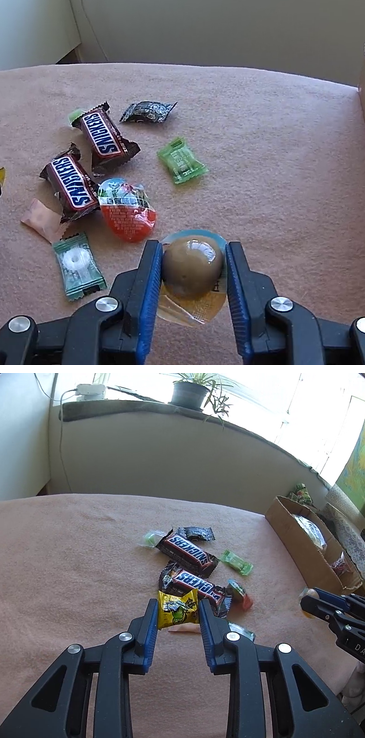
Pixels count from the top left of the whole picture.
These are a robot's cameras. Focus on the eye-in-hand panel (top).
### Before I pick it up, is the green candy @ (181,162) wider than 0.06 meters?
no

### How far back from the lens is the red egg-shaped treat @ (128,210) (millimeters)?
Its depth is about 179 millimeters.

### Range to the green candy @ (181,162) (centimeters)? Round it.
21 centimeters or so.

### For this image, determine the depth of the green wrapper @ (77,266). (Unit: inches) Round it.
The depth is 7 inches.

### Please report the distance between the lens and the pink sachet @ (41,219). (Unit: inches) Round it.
Looks like 8 inches.

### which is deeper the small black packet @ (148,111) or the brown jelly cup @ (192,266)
The small black packet, by depth.

